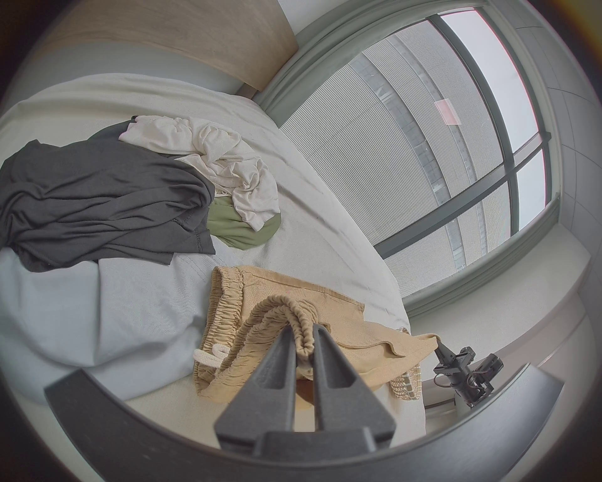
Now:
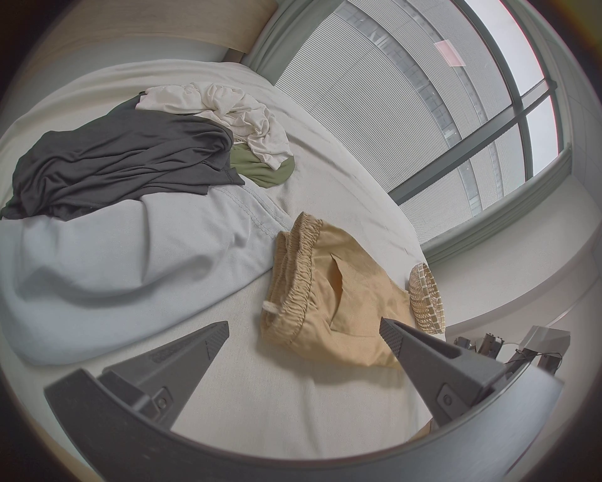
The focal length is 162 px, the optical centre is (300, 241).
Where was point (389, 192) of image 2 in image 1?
[376, 245]
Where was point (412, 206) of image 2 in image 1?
[397, 260]
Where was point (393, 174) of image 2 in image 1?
[383, 227]
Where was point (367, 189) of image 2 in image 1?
[354, 245]
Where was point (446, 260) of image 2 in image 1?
[429, 314]
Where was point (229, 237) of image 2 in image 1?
[186, 319]
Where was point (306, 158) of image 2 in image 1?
[294, 213]
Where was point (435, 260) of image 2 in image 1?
[416, 314]
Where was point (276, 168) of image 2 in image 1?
[258, 228]
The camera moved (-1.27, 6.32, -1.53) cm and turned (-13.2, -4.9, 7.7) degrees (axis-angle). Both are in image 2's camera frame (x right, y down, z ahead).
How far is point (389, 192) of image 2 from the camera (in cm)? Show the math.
In image 1: (376, 245)
Lens distortion: too large to triangulate
Estimated depth: about 135.5 cm
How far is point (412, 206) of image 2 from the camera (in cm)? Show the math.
In image 1: (397, 260)
Lens distortion: too large to triangulate
Estimated depth: about 129.9 cm
